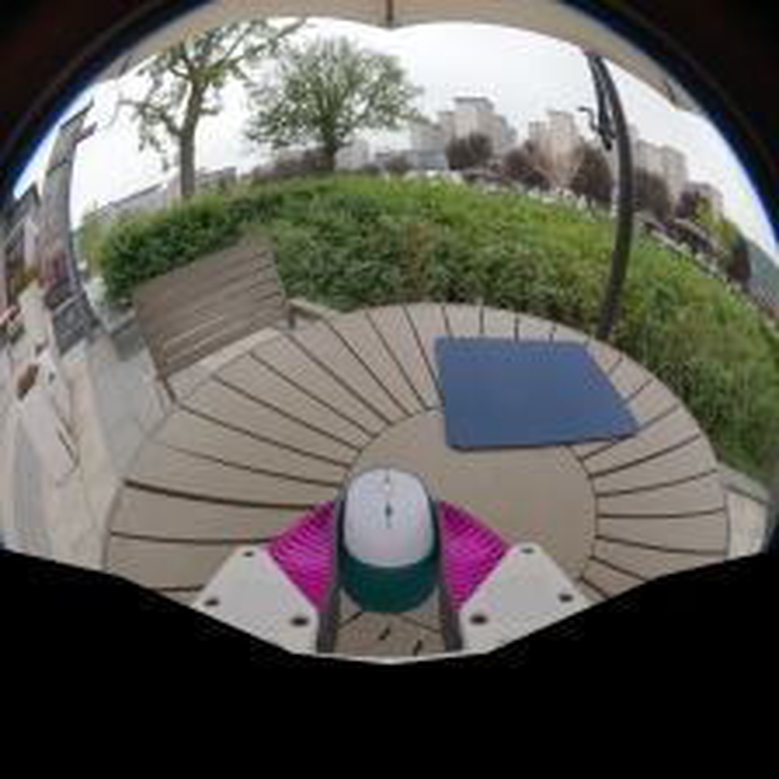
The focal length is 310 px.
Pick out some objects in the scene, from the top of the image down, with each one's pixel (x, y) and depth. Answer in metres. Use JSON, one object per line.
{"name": "brown slatted chair", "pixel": [217, 300], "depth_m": 0.753}
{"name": "dark blue mouse pad", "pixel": [495, 394], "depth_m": 0.340}

